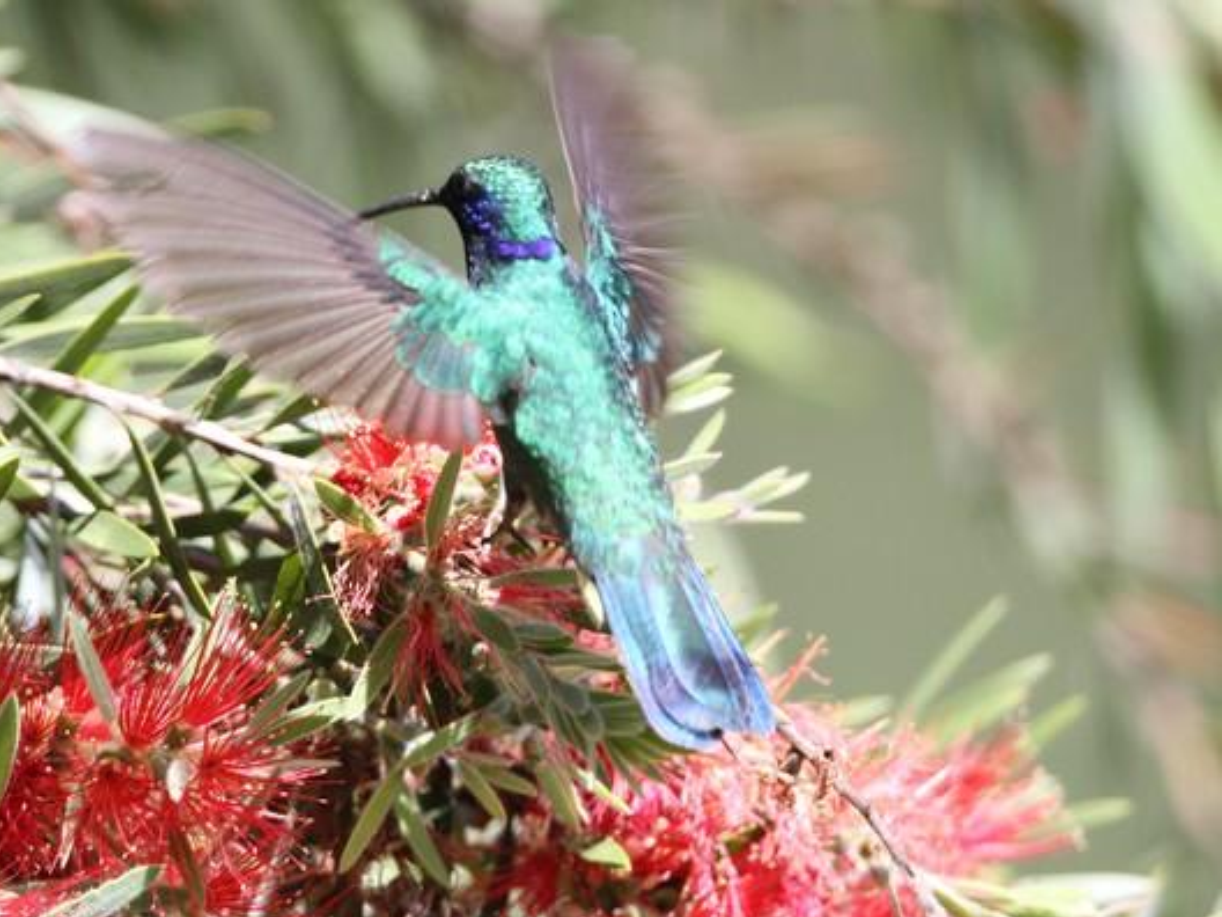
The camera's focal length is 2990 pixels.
The longest side of the hummingbird near (475, 346) is approximately 7.2 inches.
Between the narrow green leaf near (24, 288) and the hummingbird near (475, 346), the distance is 4.4 inches.
